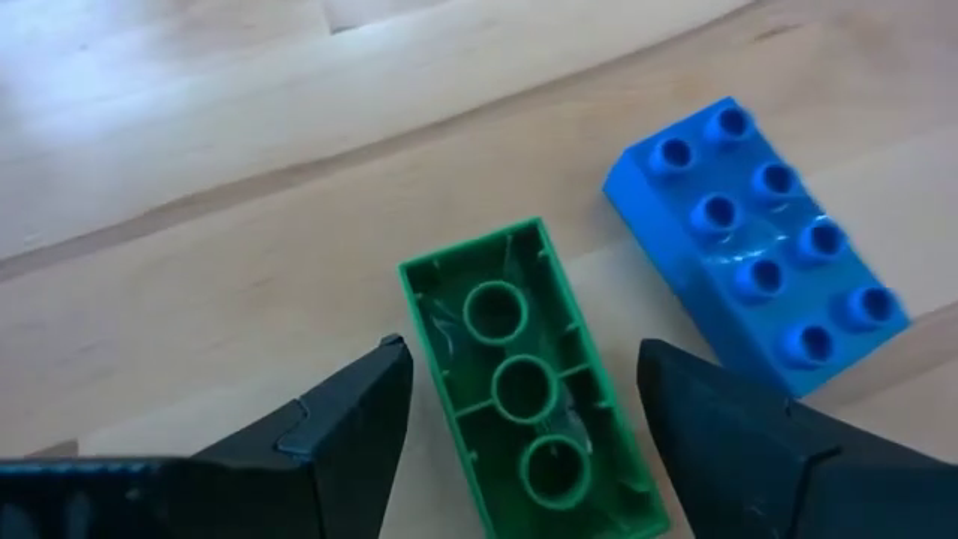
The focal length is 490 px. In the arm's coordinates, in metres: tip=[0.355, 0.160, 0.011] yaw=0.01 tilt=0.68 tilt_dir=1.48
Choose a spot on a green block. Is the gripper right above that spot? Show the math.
Green block: at (530, 382)
Spot straight below the gripper: (528, 358)
Error right in the image ~ -0.002 m
Error up in the image ~ -0.007 m
Image right, in the arm's axes = (cos(yaw), sin(yaw)) = (cos(0.01), sin(0.01)) = (1.000, 0.010)
Image up, in the arm's axes = (-sin(yaw), cos(yaw)) = (-0.010, 1.000)
Move = error right * image right + error up * image up = -0.002 * (1.000, 0.010) + (-0.007) * (-0.010, 1.000) = (-0.002, -0.007) m
Goal = tip + move = (0.355, 0.160) + (-0.002, -0.007) = (0.353, 0.153) m
Distance to move = sqrt((-0.002)**2 + (-0.007)**2) = 0.007 m
Lined up (within 0.02 m)? 0.007 < 0.02, so yes
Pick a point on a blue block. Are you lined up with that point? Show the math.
Blue block: at (756, 247)
Spot straight below the gripper: (528, 358)
Error right in the image ~ 0.046 m
Error up in the image ~ 0.021 m
Image right, in the arm's axes = (cos(yaw), sin(yaw)) = (cos(0.01), sin(0.01)) = (1.000, 0.010)
Image up, in the arm's axes = (-sin(yaw), cos(yaw)) = (-0.010, 1.000)
Move = error right * image right + error up * image up = 0.046 * (1.000, 0.010) + 0.021 * (-0.010, 1.000) = (0.046, 0.021) m
Goal = tip + move = (0.355, 0.160) + (0.046, 0.021) = (0.401, 0.181) m
Distance to move = sqrt(0.046**2 + 0.021**2) = 0.051 m
Lined up (within 0.02 m)? 0.051 >= 0.02, so no
